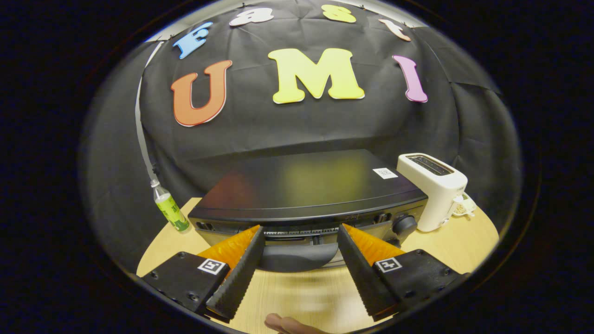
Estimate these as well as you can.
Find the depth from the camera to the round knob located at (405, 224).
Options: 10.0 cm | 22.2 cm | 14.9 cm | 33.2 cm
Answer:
14.9 cm
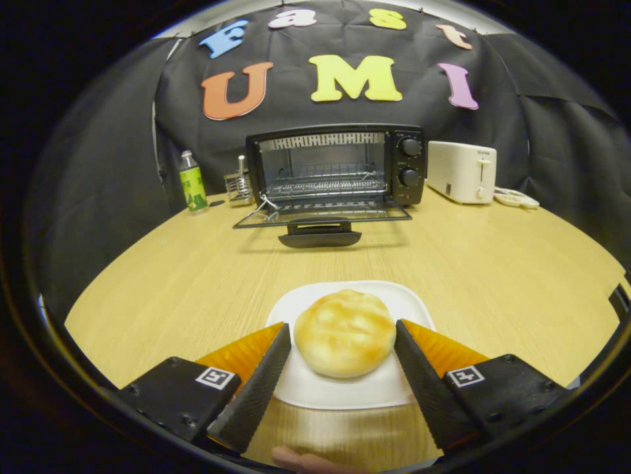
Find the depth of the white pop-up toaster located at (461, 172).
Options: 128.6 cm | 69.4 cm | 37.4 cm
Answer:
37.4 cm
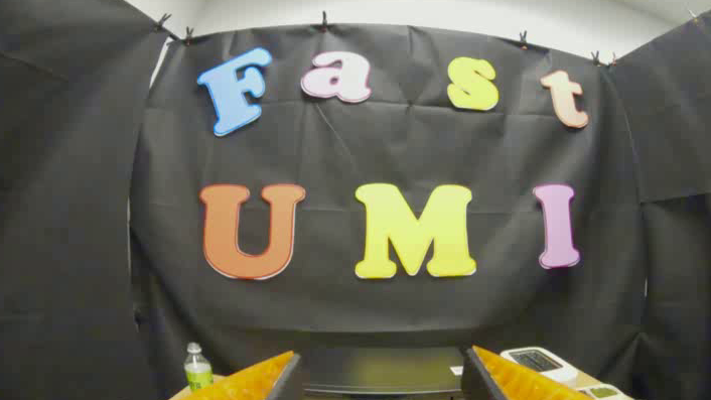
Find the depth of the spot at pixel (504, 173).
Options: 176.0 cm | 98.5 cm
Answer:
98.5 cm
